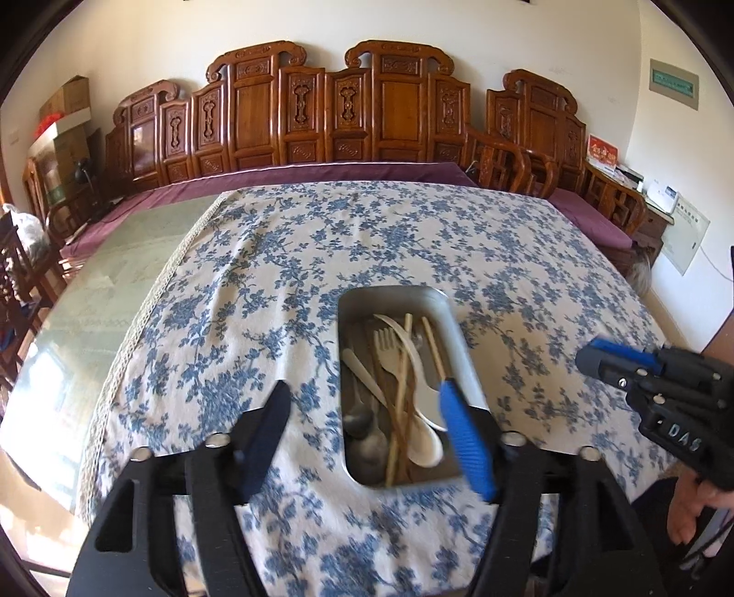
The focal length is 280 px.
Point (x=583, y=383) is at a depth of 280 millimeters.
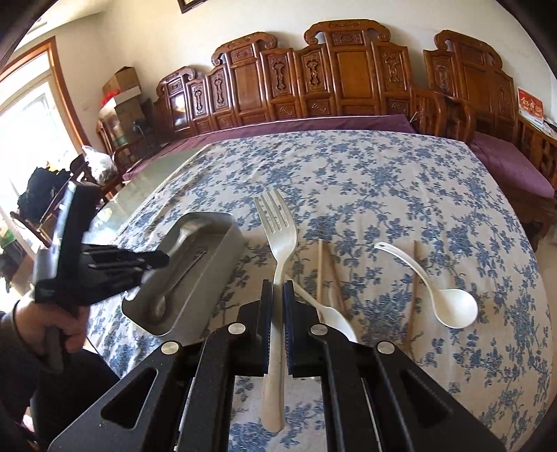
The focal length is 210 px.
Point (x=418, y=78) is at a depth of 778 millimeters.
